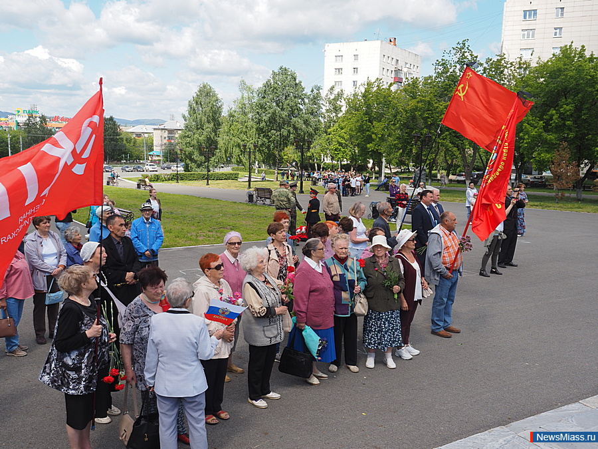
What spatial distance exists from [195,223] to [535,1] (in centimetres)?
7426

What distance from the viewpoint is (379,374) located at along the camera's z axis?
6.40m

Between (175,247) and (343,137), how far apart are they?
48410mm

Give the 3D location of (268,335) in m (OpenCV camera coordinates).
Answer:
(-0.34, 1.26, 5.33)

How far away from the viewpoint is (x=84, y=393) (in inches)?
161

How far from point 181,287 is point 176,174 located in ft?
195

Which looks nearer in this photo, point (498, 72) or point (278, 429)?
point (278, 429)

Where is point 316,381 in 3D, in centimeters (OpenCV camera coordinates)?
(23, 201, 600)

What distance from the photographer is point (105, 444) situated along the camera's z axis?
461 cm

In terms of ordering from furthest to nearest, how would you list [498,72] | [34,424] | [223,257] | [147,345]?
[498,72] > [223,257] > [34,424] > [147,345]

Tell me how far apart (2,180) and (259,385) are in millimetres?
3406

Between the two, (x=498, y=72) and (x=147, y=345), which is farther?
(x=498, y=72)

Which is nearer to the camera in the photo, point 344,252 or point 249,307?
point 249,307

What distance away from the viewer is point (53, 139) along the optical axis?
15.9ft

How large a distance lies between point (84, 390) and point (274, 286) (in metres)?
2.23

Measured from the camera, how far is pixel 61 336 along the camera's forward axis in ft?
13.1

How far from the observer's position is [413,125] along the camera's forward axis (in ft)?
154

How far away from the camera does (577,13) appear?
69062 mm

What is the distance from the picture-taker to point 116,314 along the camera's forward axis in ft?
20.5

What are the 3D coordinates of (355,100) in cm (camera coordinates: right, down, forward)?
(714, -1561, 5881)

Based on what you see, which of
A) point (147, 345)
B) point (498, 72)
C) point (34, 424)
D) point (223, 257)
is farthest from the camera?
point (498, 72)

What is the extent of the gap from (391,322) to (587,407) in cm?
247

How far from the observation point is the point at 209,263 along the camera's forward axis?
509 centimetres
